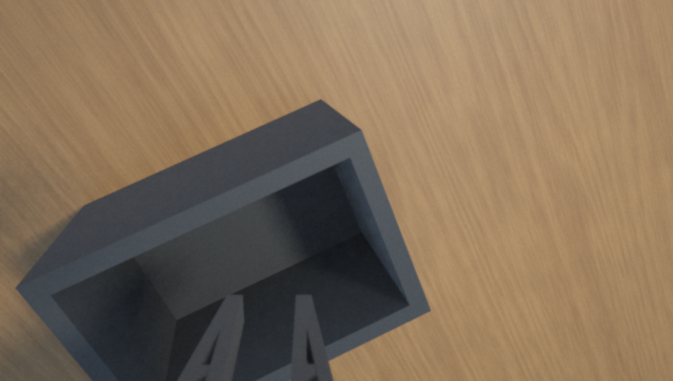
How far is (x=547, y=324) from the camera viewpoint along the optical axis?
27.1 cm

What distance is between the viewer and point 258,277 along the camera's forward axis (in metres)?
0.216

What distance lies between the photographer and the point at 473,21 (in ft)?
0.659

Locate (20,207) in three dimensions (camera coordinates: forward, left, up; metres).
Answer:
(0.185, 0.129, -0.007)

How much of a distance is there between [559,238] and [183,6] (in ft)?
0.722

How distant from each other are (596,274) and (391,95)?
0.168 metres

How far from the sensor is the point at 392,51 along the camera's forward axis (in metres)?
0.198

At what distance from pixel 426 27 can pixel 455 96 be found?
1.35 inches

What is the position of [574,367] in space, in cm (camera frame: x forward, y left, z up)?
(28.8, -15.0, -11.2)

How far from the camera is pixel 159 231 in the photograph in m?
0.133

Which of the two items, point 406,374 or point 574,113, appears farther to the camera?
point 406,374

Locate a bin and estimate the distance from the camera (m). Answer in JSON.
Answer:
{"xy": [232, 255], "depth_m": 0.209}

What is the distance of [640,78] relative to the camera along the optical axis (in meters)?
0.229

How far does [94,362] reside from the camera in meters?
0.142

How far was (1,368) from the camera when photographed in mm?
206

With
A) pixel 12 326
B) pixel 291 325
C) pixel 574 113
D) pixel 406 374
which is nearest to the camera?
pixel 291 325

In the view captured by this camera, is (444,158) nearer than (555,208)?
Yes

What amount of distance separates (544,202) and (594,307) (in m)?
0.085
